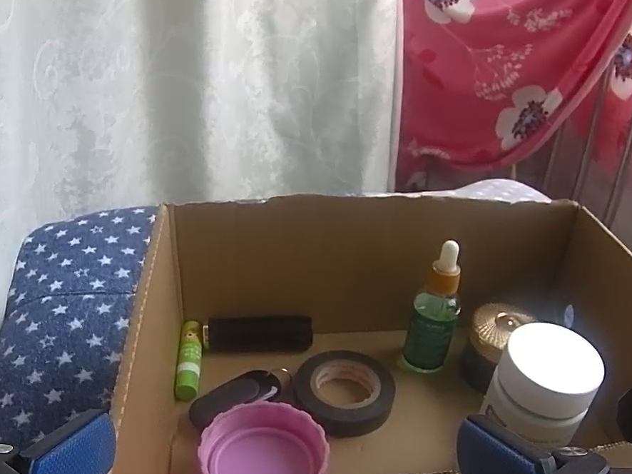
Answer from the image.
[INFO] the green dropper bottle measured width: 3 cm
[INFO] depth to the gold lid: 35 cm
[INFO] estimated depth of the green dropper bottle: 34 cm
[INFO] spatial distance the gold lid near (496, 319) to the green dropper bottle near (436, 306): 5 cm
